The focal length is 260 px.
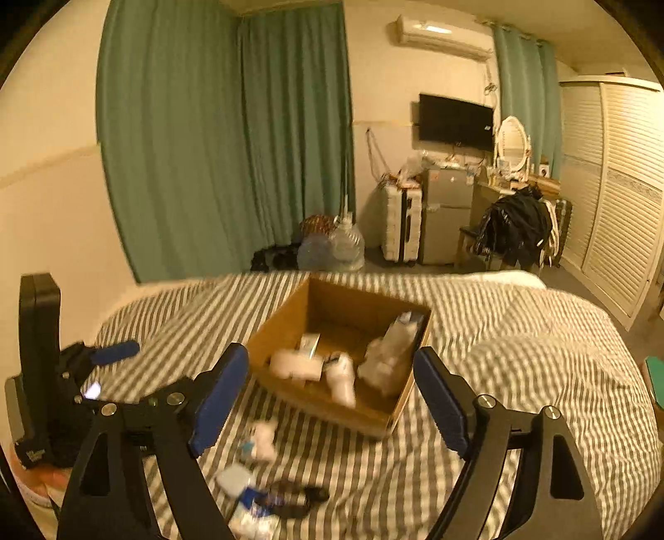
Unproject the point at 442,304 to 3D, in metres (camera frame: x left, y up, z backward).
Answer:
(-0.226, -0.053, -0.490)

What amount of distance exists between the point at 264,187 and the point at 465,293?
78.89 inches

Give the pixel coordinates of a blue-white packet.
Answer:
(250,515)

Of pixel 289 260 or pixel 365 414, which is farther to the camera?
pixel 289 260

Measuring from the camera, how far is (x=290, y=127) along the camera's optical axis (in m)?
1.901

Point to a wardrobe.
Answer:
(623, 199)

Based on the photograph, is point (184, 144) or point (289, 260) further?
point (289, 260)

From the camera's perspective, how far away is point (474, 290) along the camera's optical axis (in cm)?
52.6

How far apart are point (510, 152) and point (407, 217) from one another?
126.9 cm

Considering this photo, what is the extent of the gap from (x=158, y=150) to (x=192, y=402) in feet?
4.118

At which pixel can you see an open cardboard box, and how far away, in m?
[290,386], 0.278 m

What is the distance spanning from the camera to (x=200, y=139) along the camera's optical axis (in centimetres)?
120.4

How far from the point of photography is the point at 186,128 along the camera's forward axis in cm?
105.0

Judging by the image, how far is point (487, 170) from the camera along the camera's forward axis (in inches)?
68.54

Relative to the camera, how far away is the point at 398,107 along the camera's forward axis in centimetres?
172.7

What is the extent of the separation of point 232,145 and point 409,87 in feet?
4.955

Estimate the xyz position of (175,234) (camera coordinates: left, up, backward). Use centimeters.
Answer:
(75.9, 21.7, -107.1)

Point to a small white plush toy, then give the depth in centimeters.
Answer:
(264,440), 27.1 centimeters

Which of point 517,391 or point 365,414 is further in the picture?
point 517,391

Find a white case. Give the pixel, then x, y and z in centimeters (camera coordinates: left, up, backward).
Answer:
(237, 477), at (11.9, -25.0, -23.5)

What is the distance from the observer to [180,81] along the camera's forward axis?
2.892 ft

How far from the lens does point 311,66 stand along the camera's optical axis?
1.631 m
